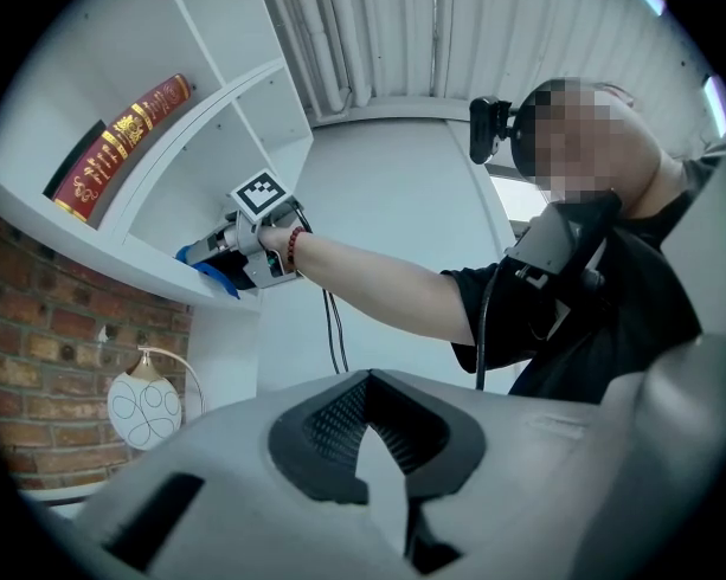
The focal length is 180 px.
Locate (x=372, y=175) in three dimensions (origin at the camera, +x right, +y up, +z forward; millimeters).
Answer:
(51, 618, 871)

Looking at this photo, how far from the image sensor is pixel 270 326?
2.240 feet

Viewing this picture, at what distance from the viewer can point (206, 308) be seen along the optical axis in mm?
376

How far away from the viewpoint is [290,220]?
270 millimetres

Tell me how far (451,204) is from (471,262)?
31.3cm

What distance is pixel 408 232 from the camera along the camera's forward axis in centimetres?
73.6

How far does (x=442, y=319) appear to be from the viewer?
0.227m

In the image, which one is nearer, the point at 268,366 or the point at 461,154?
the point at 268,366

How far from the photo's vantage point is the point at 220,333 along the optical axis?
0.351m

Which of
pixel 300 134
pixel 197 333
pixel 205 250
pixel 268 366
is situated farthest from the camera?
pixel 268 366

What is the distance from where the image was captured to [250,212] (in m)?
0.200

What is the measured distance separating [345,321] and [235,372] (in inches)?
15.54

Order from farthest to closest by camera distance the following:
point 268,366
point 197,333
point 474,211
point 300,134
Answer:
point 474,211, point 268,366, point 300,134, point 197,333

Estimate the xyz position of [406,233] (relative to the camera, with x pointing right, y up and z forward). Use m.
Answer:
(0.187, 0.240, 0.734)

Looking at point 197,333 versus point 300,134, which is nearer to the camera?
point 197,333

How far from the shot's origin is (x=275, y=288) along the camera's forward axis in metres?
0.731

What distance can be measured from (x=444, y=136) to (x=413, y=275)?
1339 mm

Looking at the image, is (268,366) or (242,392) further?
(268,366)

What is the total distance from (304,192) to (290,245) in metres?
0.836

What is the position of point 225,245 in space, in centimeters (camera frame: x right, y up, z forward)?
(-19.3, 6.2, 21.3)

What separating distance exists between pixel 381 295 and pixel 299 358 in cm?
54.0

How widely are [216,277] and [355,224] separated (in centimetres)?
64.7

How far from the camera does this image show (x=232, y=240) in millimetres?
213
